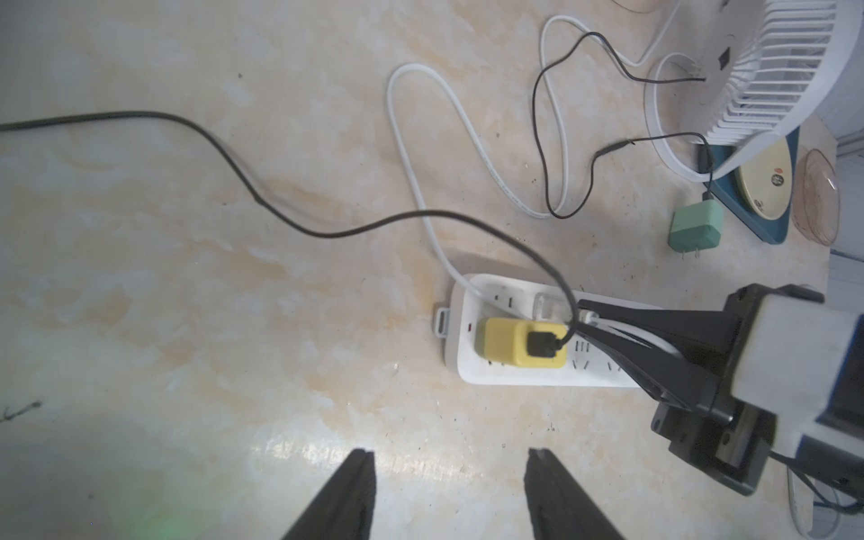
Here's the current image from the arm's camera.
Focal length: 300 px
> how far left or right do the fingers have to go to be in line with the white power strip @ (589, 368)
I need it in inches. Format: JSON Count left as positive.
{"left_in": -4.9}
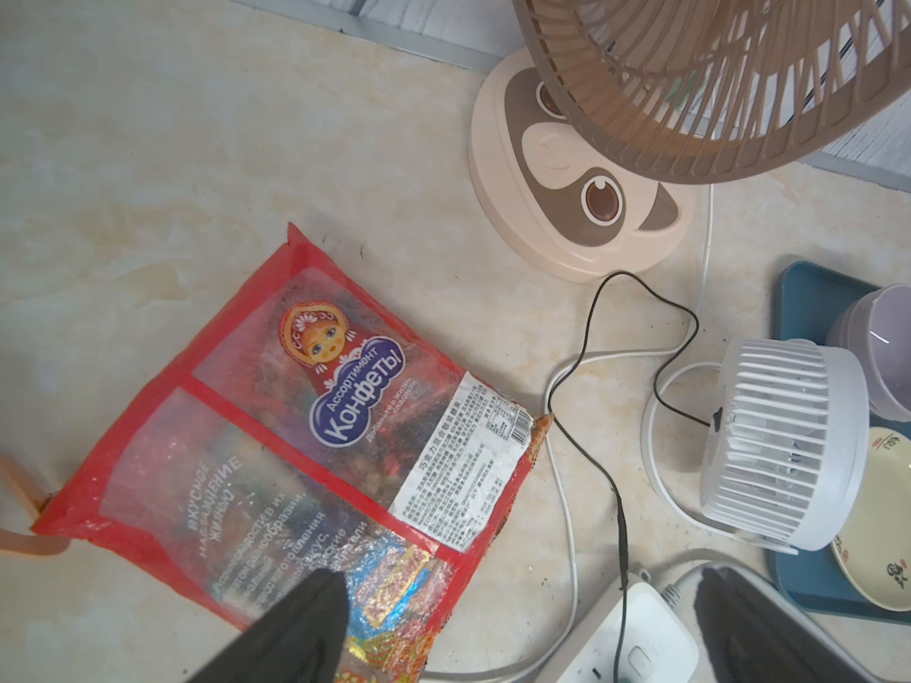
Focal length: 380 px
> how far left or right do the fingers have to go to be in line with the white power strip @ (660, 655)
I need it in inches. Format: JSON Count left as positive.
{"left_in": -4.2}
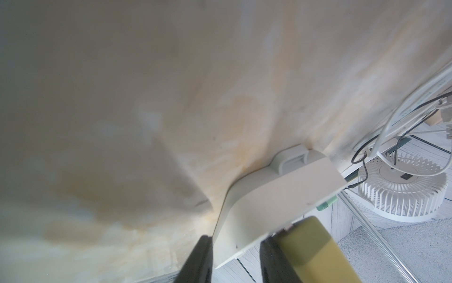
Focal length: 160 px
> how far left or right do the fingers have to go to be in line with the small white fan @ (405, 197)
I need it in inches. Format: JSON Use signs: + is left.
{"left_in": -12.9}
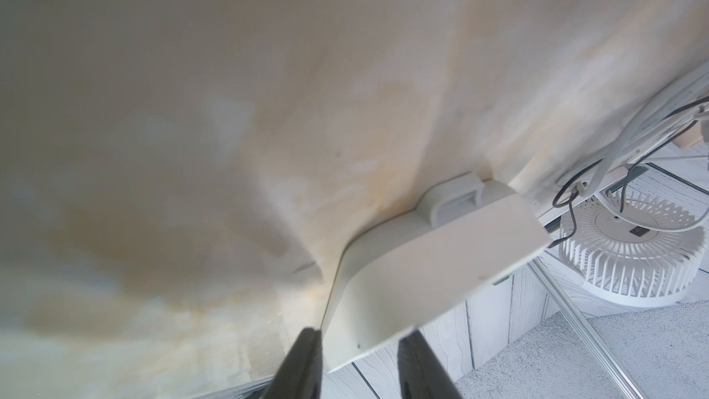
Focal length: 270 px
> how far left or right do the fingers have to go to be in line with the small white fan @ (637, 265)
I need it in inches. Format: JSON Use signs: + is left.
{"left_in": -12.5}
